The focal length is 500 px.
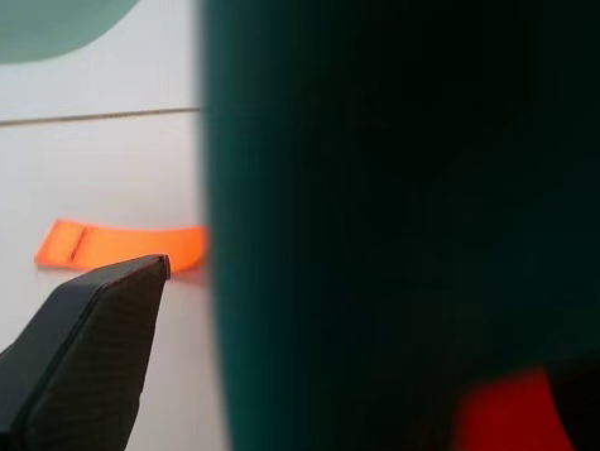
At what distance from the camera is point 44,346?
0.061 meters

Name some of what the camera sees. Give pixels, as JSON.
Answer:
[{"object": "teal cloth", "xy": [447, 192]}]

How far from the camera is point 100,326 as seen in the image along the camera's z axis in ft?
0.219

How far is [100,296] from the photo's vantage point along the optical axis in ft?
0.227

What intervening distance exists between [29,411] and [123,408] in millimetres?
22

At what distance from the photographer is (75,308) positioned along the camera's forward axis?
67 mm

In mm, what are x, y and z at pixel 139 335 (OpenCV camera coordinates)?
(-26, 18, 81)

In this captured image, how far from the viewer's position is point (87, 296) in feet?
0.227

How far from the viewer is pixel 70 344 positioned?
61 mm

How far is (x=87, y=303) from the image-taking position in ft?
0.221

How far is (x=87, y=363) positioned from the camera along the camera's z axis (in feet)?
0.205

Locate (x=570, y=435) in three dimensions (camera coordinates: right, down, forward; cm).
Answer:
(4.3, 3.3, 7.7)
